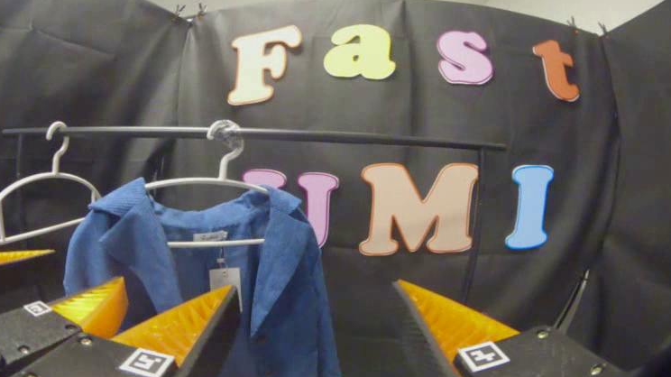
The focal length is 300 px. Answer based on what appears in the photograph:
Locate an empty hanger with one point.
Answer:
(33, 198)

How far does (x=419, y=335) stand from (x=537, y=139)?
0.914 meters

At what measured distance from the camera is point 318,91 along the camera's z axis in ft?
2.934

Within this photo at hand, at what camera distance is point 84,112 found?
633 millimetres

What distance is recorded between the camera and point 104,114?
678 mm

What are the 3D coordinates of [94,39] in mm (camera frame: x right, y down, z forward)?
(-848, -590, 613)

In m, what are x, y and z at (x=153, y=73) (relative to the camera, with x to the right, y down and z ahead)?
(-0.716, -0.511, 0.893)

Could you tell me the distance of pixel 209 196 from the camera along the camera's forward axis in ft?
3.004

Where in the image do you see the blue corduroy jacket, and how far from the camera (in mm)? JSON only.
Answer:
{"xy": [272, 289], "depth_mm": 255}

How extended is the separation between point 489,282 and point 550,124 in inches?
23.73

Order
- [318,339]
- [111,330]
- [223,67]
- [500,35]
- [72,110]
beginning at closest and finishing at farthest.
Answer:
[111,330] < [318,339] < [72,110] < [500,35] < [223,67]

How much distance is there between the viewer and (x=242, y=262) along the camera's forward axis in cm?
27.3

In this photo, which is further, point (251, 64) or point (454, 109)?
point (251, 64)

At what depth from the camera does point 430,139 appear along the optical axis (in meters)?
0.425

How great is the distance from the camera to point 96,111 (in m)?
0.659

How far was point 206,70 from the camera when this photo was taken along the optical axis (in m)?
1.008

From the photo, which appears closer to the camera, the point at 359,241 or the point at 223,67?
the point at 359,241

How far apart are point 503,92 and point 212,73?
1.082 metres

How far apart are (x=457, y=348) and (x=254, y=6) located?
1.388 meters
